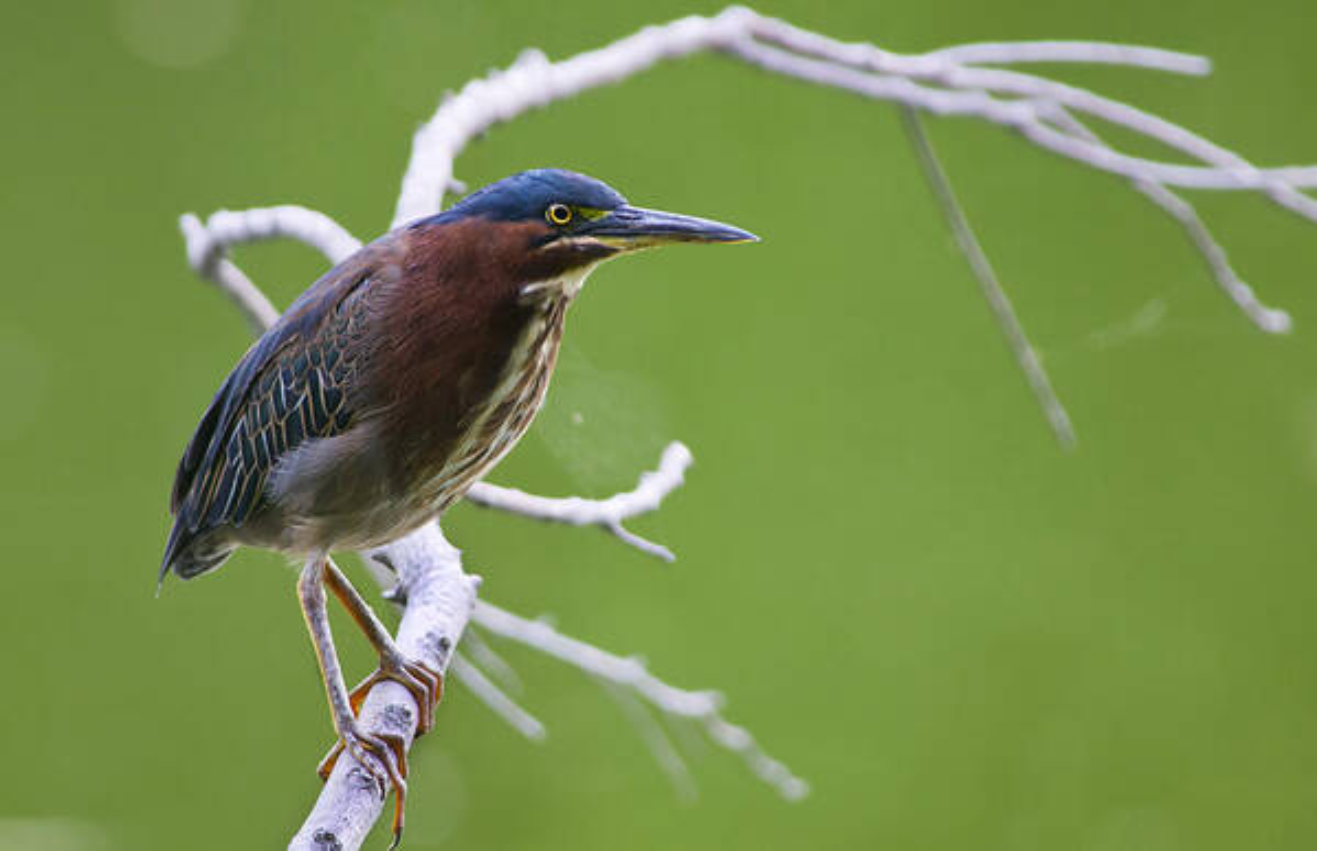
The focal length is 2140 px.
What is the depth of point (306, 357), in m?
0.93
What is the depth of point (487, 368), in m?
0.90
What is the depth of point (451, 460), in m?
0.91
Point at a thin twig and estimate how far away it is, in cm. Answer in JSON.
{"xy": [990, 284], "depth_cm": 106.2}
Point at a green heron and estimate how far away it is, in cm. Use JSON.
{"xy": [399, 401], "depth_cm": 90.1}
